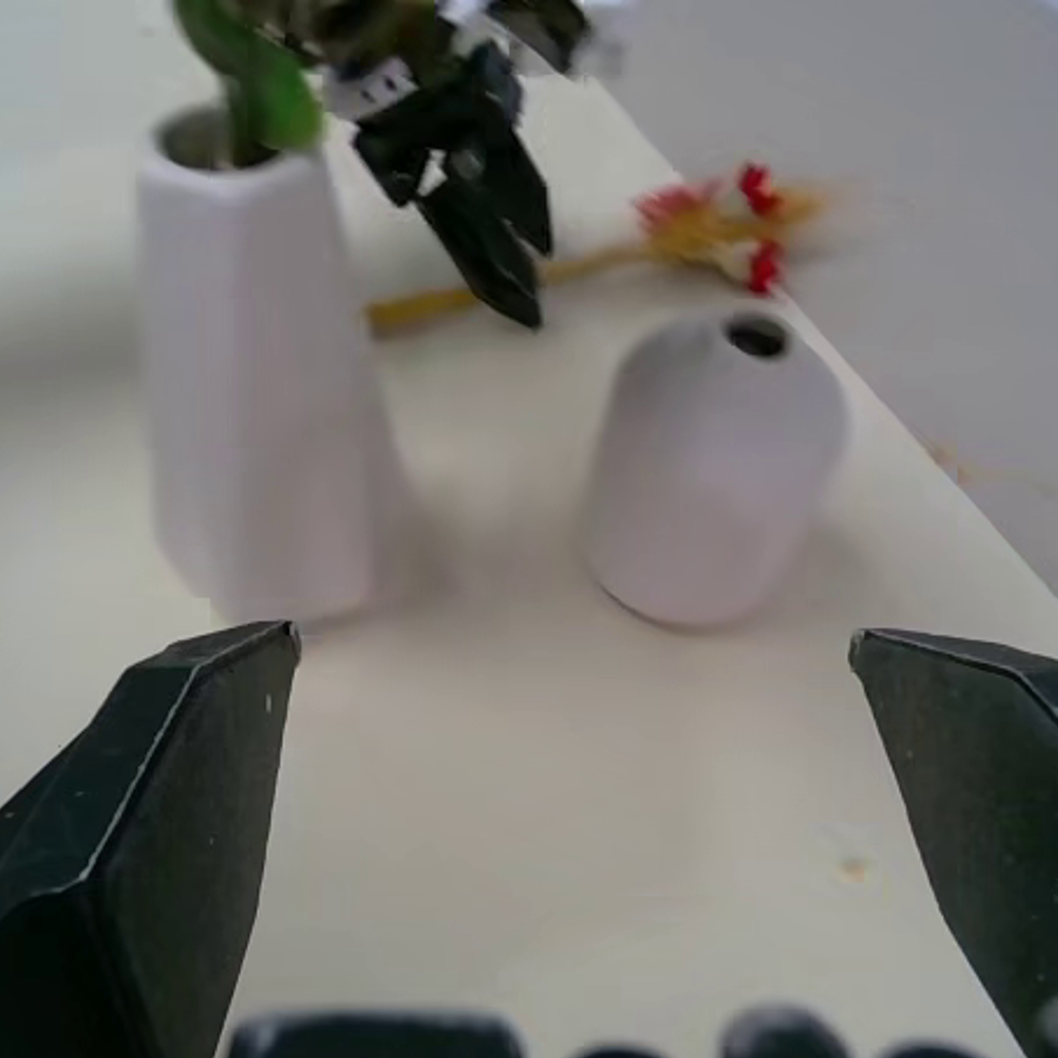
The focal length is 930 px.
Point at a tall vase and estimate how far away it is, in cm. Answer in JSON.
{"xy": [279, 479], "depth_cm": 24.8}
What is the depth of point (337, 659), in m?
0.29
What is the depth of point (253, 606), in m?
0.28
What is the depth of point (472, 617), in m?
0.30
